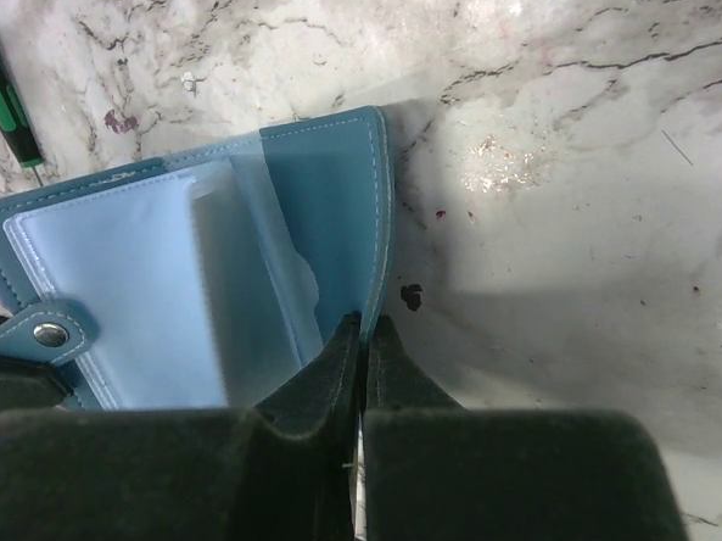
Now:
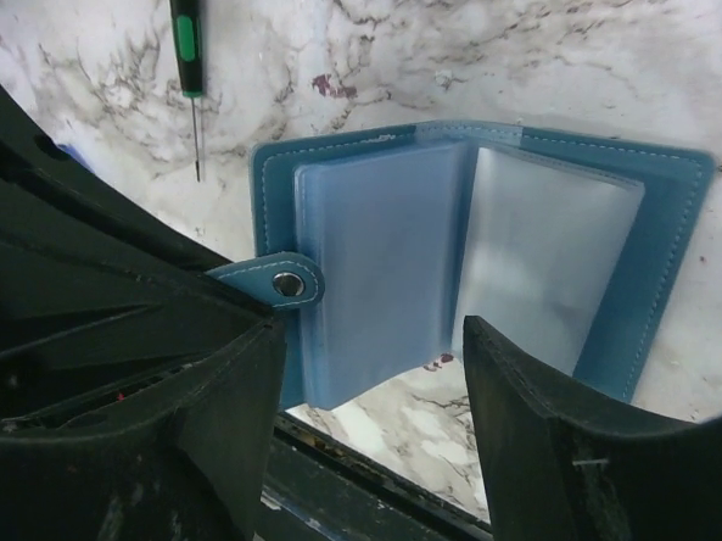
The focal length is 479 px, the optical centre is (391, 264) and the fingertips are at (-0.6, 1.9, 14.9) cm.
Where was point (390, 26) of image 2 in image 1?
[132, 42]
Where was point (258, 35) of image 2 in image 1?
[54, 88]
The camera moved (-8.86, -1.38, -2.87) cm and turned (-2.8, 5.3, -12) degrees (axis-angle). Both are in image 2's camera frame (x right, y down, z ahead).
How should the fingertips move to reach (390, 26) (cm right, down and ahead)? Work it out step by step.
Same point in image 1: (132, 42)
Lens distortion: small
Corrected for the turn = (132, 42) rotated by (2.8, -5.3, 12) degrees = (124, -58)
Disparity in x = 124 - 390 = -266 px
Pixels from centre = 124 - 391 = -267 px
Depth = (focal length × move right - pixels from centre × move ahead) / disparity = (479 × (-8.86) - (-267) × (-2.87)) / (-266) = (-4243.94 - 766.29) / (-266) = -5010.23 / (-266) = 18.8 cm
Right of the camera = (x - centre x) × depth / focal length = (390 - 391) × 18.8 / 479 = 0.0 cm
Down from the camera = (y - centre y) × depth / focal length = (26 - 264) × 18.8 / 479 = -9.3 cm
Offset = (right, down, depth) - fingertips = (0.0, -9.3, 18.8) - (-0.6, 1.9, 14.9) = (0.6, -11.2, 3.9) cm
Would the fingertips close on that exact spot? no
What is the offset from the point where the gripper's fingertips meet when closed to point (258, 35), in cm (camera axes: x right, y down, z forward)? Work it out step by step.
Same point in image 1: (54, 88)
Lens distortion: small
Corrected for the turn = (54, 88) rotated by (2.8, -5.3, 12) degrees = (26, -31)
Disparity in x = 26 - 258 = -232 px
Pixels from centre = 26 - 391 = -365 px
Depth = (focal length × move right - pixels from centre × move ahead) / disparity = (479 × (-8.86) - (-365) × (-2.87)) / (-232) = (-4243.94 - 1047.55) / (-232) = -5291.49 / (-232) = 22.8 cm
Right of the camera = (x - centre x) × depth / focal length = (258 - 391) × 22.8 / 479 = -6.3 cm
Down from the camera = (y - centre y) × depth / focal length = (35 - 264) × 22.8 / 479 = -10.9 cm
Offset = (right, down, depth) - fingertips = (-6.3, -10.9, 22.8) - (-0.6, 1.9, 14.9) = (-5.7, -12.8, 7.9) cm
Would the fingertips close on that exact spot? no
